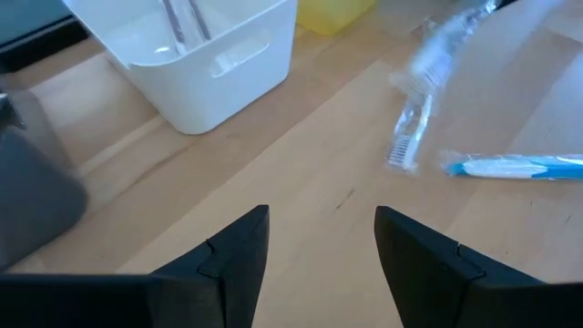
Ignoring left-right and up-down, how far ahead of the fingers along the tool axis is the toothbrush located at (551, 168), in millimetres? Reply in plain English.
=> Ignoring sideways offset, the toothbrush located at (551, 168) is ahead of the fingertips along the approach axis by 111 mm.
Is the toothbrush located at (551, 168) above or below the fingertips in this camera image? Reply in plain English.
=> In the camera image, the toothbrush located at (551, 168) is above the fingertips.
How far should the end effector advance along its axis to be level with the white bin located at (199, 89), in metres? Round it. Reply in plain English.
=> For the fingertips to be even with the white bin located at (199, 89), the arm must advance 0.11 m.
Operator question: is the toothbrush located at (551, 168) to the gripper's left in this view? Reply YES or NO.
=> NO.
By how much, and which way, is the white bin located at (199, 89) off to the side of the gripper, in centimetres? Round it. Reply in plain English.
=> Relative to the jaws, the side-to-side position of the white bin located at (199, 89) is 8 cm to the left.
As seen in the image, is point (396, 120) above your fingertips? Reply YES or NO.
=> YES.
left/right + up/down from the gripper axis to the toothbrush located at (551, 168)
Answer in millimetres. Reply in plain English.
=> In the gripper's frame, pointing the fingers straight at the toothbrush located at (551, 168) calls for a shift of 184 mm to the right and 20 mm down.
